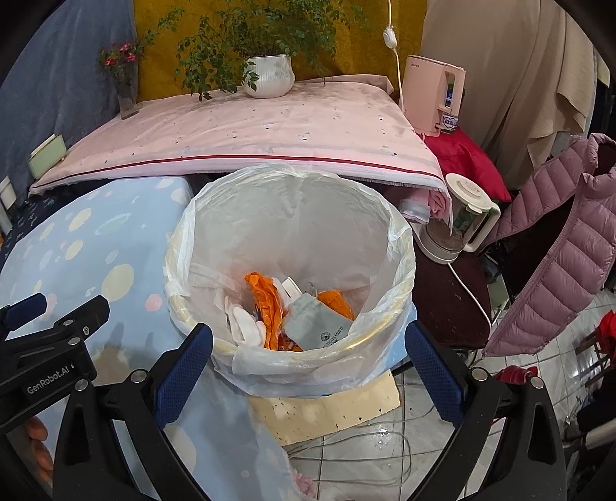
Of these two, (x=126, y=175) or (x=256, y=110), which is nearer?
(x=126, y=175)

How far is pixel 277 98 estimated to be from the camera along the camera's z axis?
0.571 metres

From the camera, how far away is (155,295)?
0.192 m

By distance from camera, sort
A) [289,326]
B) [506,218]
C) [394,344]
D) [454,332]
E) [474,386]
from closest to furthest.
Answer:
[474,386]
[394,344]
[289,326]
[454,332]
[506,218]

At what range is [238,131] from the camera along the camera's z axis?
37.4cm

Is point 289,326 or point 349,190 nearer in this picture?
point 349,190

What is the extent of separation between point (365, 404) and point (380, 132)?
0.494m

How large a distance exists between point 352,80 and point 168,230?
831 mm

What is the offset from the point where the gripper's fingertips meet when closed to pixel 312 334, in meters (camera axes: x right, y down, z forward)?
(0.003, 0.065, 0.186)

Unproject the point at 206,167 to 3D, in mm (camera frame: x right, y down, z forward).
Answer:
(-160, -143, 326)

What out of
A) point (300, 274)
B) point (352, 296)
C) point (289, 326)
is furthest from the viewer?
point (300, 274)

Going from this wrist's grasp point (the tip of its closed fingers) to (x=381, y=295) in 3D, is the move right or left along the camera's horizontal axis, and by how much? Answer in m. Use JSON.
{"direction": "right", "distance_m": 0.068}

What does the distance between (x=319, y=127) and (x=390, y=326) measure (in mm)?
367

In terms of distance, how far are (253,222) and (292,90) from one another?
1.970ft

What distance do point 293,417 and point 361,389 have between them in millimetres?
123

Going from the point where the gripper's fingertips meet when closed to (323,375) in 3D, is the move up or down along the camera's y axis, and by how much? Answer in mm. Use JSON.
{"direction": "down", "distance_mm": 56}

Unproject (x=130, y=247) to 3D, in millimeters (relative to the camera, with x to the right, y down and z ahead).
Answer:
(-219, -14, 233)

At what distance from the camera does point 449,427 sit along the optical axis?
0.658 meters

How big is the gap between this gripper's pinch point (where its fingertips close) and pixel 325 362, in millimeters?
39

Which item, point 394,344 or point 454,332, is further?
point 454,332

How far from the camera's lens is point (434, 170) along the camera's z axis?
298 mm

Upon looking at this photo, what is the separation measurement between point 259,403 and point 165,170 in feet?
1.380

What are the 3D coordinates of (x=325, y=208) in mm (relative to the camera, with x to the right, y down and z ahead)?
(23, -71, 325)

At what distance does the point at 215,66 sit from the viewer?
18.18 inches

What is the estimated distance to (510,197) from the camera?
1.749ft

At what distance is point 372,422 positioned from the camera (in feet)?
2.329

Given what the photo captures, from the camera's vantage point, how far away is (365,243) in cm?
30.4
